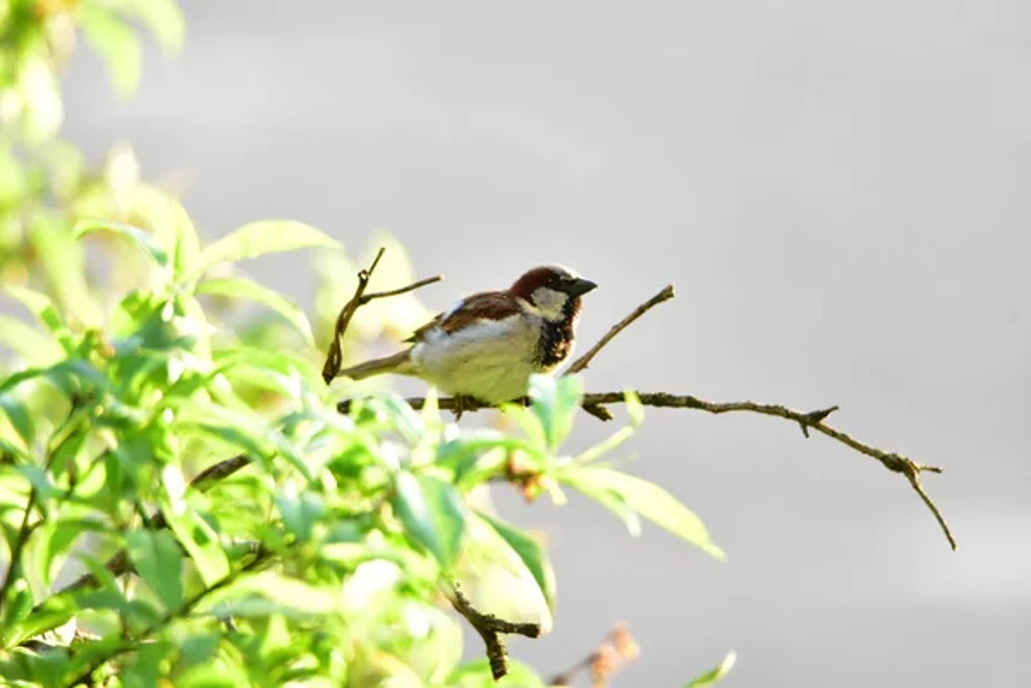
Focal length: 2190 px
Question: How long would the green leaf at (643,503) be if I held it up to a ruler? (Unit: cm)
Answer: 8.3cm

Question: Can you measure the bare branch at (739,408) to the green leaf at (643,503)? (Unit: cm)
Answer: 20.2cm

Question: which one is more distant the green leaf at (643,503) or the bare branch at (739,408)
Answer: the bare branch

